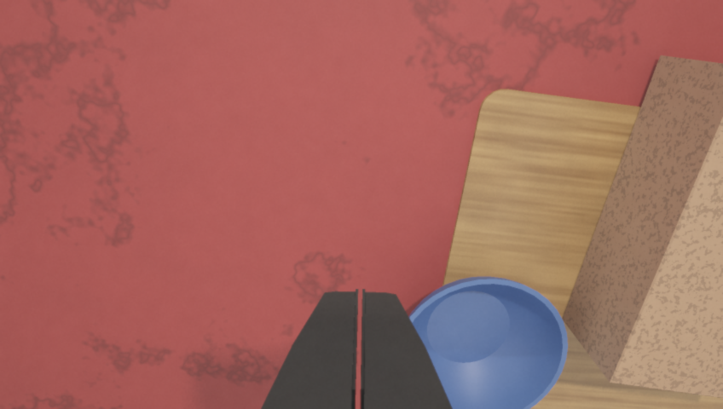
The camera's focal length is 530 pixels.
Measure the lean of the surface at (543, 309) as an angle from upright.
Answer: 23°
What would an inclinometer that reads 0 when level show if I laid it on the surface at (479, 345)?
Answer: 0°
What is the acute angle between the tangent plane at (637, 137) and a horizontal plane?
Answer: 90°
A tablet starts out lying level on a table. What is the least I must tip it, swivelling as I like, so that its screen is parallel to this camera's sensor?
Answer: 20°
